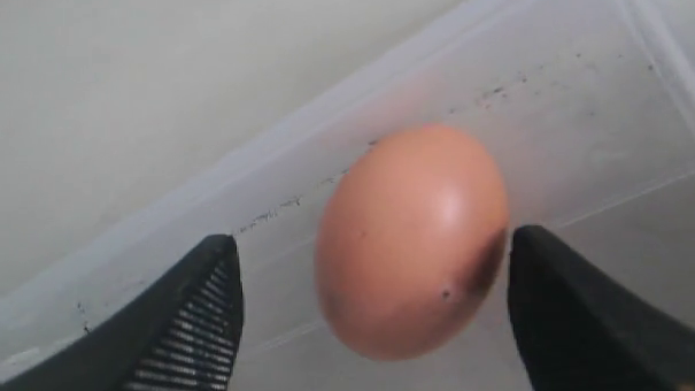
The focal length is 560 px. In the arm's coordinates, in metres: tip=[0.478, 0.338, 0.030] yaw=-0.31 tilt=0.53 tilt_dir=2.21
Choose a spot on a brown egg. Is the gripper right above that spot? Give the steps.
Brown egg: pixel (411, 237)
Where the gripper would land: (373, 274)
Offset right in the picture ~ 0.010 m
Offset up in the picture ~ 0.011 m
Picture right, in the arm's axes = (cos(yaw), sin(yaw)) = (cos(-0.31), sin(-0.31)) = (0.952, -0.305)
Picture up, in the arm's axes = (-sin(yaw), cos(yaw)) = (0.305, 0.952)
Move = offset right * picture right + offset up * picture up = 0.010 * (0.952, -0.305) + 0.011 * (0.305, 0.952) = (0.013, 0.007) m
New position = tip + move = (0.478, 0.338) + (0.013, 0.007) = (0.491, 0.345) m
Distance to move = sqrt(0.013**2 + 0.007**2) = 0.015 m
Lined up (within 0.02 m)? 0.015 < 0.02, so yes
